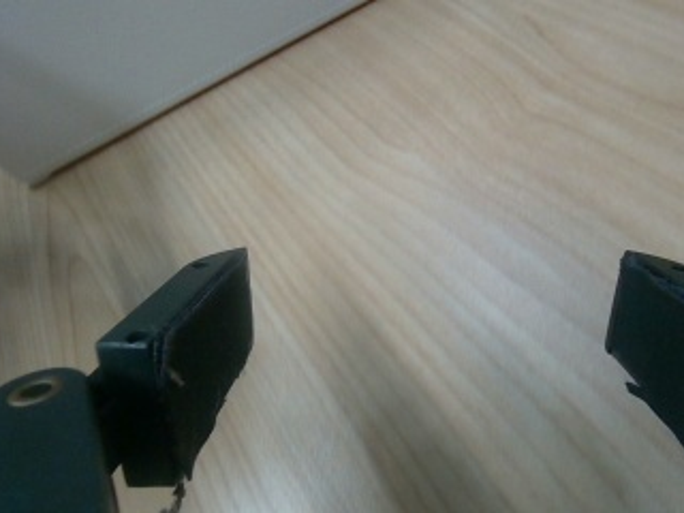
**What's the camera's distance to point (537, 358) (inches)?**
5.0 inches.

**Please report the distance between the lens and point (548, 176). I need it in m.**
It's roughly 0.160 metres from the lens.

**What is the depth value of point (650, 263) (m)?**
I'd say 0.080 metres.

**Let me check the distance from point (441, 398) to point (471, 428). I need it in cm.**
About 1.1 centimetres apart.

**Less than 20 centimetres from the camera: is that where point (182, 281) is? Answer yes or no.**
yes

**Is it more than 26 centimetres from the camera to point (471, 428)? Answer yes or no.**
no

